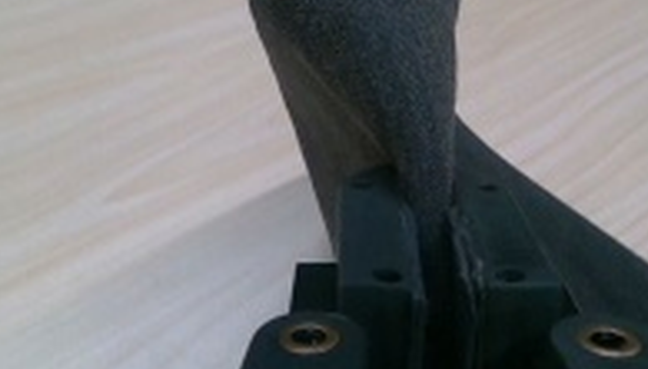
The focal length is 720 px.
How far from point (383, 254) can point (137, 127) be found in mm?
221

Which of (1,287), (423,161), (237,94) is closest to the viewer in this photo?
(423,161)

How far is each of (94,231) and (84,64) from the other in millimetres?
89

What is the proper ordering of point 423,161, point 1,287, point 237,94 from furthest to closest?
point 237,94, point 1,287, point 423,161

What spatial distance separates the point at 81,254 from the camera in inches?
9.80

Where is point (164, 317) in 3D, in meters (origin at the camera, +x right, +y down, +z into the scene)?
(-0.051, 0.043, 0.235)

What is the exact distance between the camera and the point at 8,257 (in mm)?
246

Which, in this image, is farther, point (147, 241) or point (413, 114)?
point (147, 241)

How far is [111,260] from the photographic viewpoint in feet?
0.81

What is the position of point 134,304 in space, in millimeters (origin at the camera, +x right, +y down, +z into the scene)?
(-62, 39, 238)

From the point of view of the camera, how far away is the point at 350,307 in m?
0.08

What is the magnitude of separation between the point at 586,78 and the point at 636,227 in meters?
0.09

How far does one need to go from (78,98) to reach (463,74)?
16.6 cm

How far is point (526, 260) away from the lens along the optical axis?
85 mm

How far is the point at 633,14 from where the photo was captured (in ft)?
1.21

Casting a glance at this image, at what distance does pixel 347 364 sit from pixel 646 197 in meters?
0.25

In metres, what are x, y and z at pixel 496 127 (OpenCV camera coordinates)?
(0.074, -0.024, 0.305)

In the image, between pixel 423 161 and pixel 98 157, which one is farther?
pixel 98 157

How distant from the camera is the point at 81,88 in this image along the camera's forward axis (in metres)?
0.30

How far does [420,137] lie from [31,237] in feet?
0.61

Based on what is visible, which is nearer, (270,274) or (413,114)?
(413,114)

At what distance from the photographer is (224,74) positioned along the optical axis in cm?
31.4

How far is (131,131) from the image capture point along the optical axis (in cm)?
28.8
